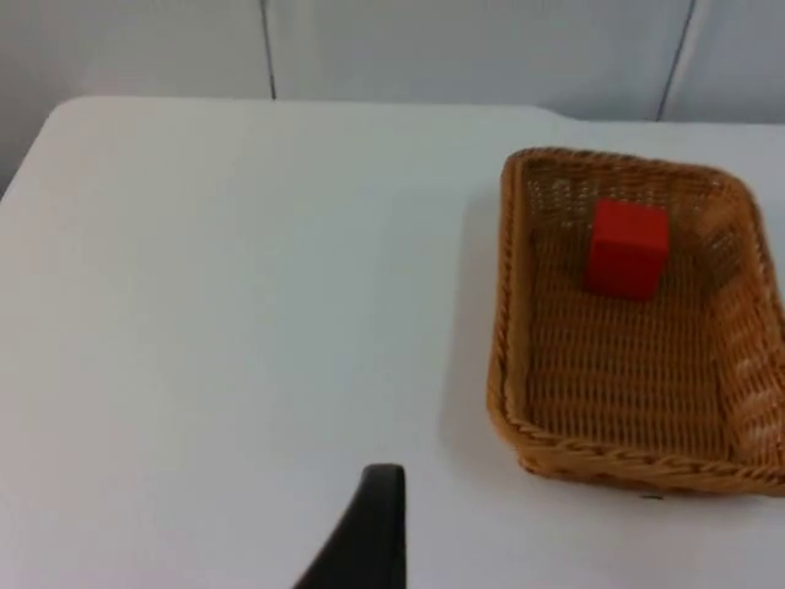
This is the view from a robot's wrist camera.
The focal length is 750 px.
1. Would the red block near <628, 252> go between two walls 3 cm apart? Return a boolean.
False
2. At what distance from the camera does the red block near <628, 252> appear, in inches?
20.5
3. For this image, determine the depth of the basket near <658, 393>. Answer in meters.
0.498
